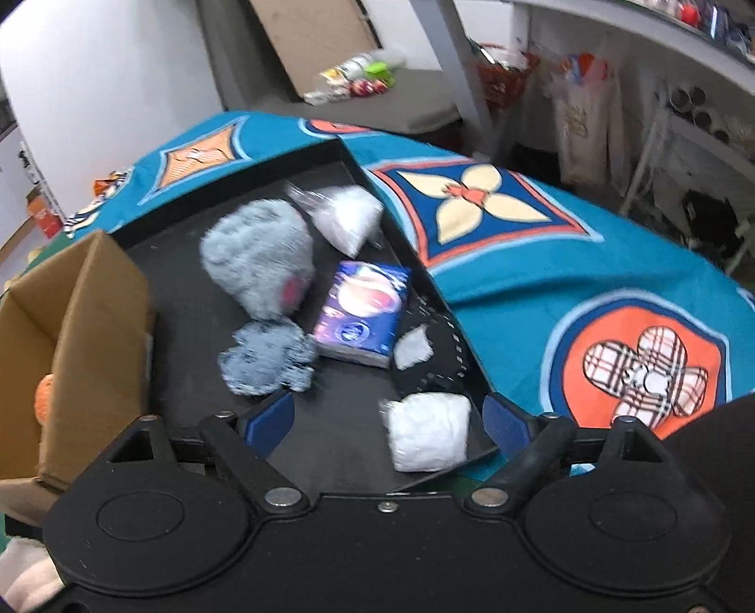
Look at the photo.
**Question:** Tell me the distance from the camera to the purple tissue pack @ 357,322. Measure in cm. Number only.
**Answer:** 20.6

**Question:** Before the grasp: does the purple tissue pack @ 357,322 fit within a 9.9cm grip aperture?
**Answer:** yes

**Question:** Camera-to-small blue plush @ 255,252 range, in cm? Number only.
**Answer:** 19.9

